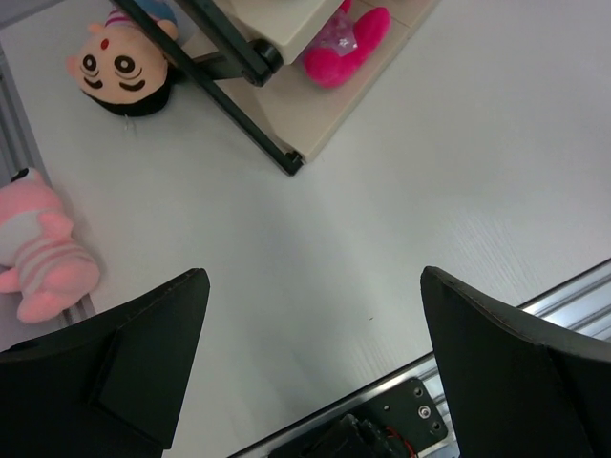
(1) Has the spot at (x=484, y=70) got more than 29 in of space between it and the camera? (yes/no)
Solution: No.
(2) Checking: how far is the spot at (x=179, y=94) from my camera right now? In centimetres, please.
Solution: Roughly 52.4 cm.
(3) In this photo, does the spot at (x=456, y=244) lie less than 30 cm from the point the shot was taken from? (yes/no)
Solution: No.
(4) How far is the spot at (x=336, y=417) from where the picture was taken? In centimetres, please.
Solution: Roughly 42.9 cm.
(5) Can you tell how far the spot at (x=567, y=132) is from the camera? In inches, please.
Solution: Roughly 18.8 in.
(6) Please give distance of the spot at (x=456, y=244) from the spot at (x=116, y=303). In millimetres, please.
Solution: Roughly 434 mm.
